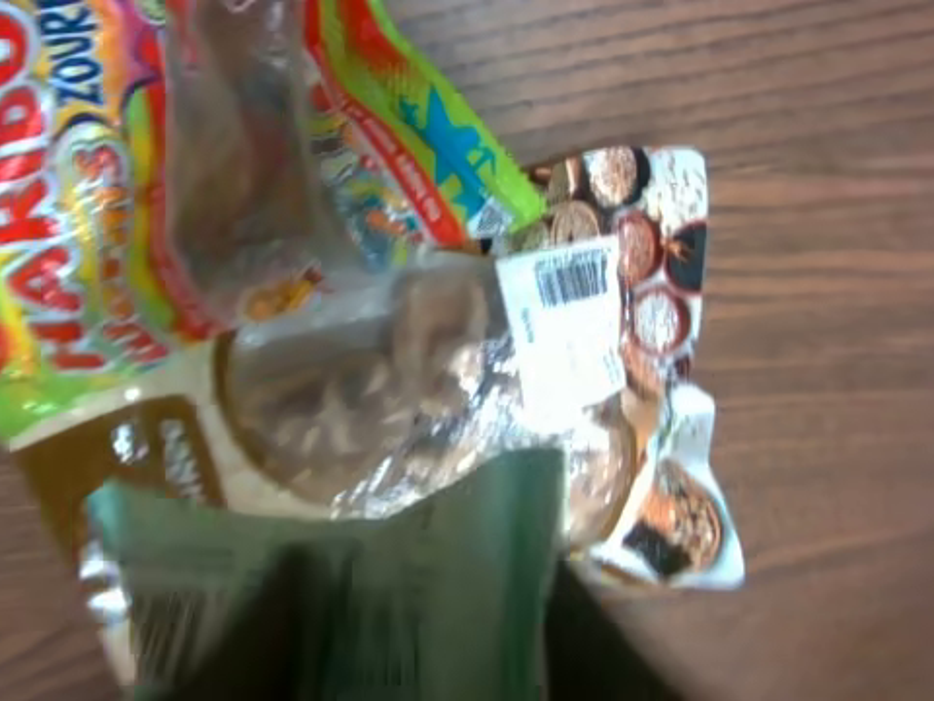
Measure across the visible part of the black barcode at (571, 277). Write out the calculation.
Real span ~ 2.2 cm
Edge pixels: (537, 285), (605, 271)
Span in pixels = sqrt((605 - 537)**2 + (285 - 271)**2) = 69 px
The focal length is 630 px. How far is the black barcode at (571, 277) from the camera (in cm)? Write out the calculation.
Depth = focal length * real span / span in pixels = 630 * 2.2 / 69 = 20.1 cm
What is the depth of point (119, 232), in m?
0.17
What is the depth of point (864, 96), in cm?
19.8
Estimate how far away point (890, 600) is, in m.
0.29
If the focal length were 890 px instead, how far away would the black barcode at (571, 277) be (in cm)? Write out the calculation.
Depth = focal length * real span / span in pixels = 890 * 2.2 / 69 = 28.4 cm
